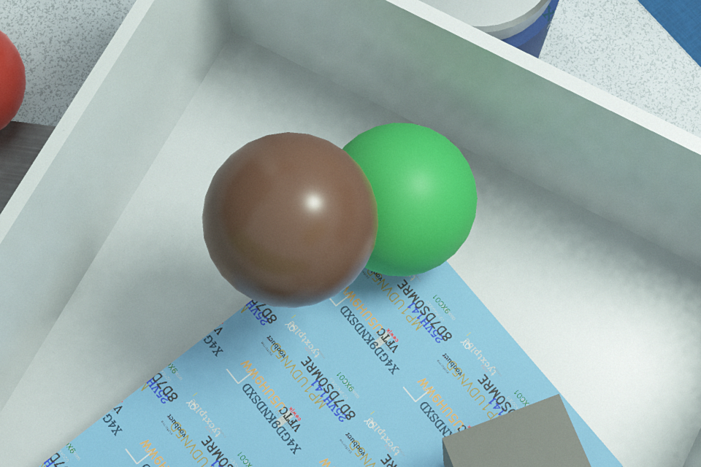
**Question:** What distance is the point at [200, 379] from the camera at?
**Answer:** Approximately 57.4 cm.

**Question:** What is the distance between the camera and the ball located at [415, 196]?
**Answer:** Approximately 52.9 cm.

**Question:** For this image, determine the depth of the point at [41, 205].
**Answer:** Approximately 51.8 cm.

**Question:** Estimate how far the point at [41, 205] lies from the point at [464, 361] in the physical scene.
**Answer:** Approximately 19.6 cm.

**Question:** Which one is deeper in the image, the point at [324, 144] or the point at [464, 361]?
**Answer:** The point at [464, 361].

